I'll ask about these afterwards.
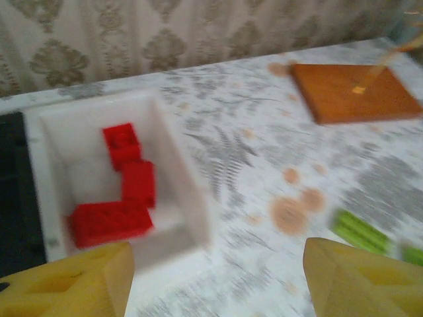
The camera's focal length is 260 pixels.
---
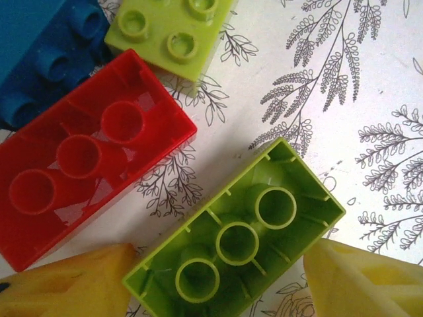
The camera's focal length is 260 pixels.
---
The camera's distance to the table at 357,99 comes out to 10.6 cm.
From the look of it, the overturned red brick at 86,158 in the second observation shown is 7.8 cm from the camera.
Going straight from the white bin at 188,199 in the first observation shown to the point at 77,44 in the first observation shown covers 24.8 cm.
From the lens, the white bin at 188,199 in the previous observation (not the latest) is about 23.9 cm away.
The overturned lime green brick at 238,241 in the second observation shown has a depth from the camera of 9.3 cm.
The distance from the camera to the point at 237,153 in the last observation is 10.0 cm.
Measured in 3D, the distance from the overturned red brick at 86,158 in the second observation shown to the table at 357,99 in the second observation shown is 10.5 cm.
